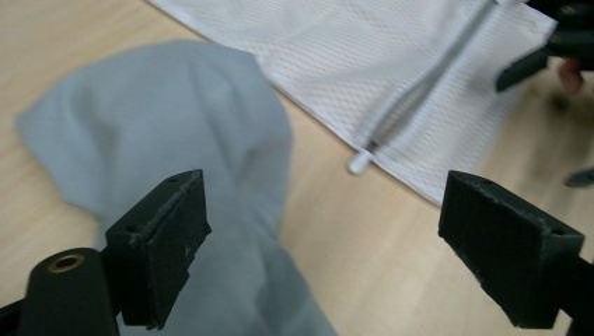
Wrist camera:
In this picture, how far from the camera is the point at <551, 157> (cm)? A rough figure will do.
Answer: 25
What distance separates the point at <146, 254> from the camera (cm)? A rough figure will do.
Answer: 6
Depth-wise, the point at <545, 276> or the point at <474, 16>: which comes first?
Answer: point at <545, 276>
